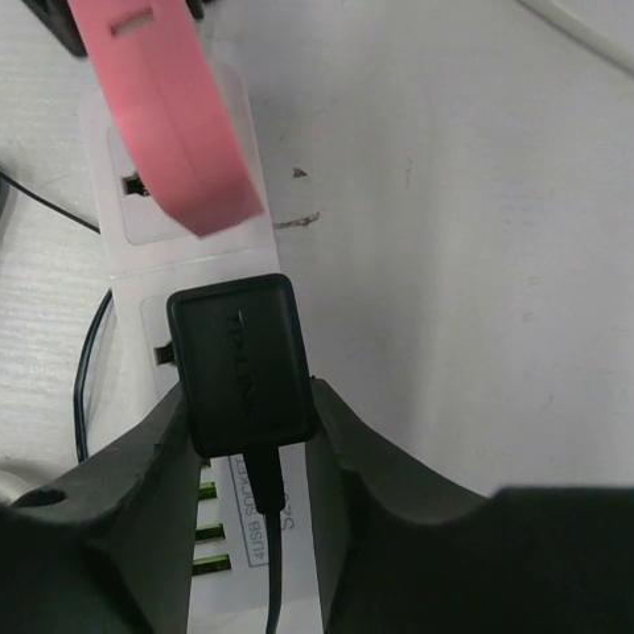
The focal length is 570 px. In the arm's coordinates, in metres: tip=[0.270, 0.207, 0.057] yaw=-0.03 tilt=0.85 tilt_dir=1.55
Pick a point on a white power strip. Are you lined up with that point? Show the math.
White power strip: at (163, 260)
Spot straight below the gripper: (254, 390)
Offset right in the image ≈ -0.026 m
Offset up in the image ≈ 0.035 m
Image right, in the arm's axes = (cos(yaw), sin(yaw)) = (cos(-0.03), sin(-0.03)) = (1.000, -0.030)
Image up, in the arm's axes = (-sin(yaw), cos(yaw)) = (0.030, 1.000)
Move = offset right * image right + offset up * image up = -0.026 * (1.000, -0.030) + 0.035 * (0.030, 1.000) = (-0.025, 0.036) m
Goal = tip + move = (0.270, 0.207) + (-0.025, 0.036) = (0.245, 0.243) m
Length of the move = sqrt((-0.025)^2 + 0.036^2) = 0.044 m
Lined up (within 0.02 m)? 0.044 >= 0.02, so no
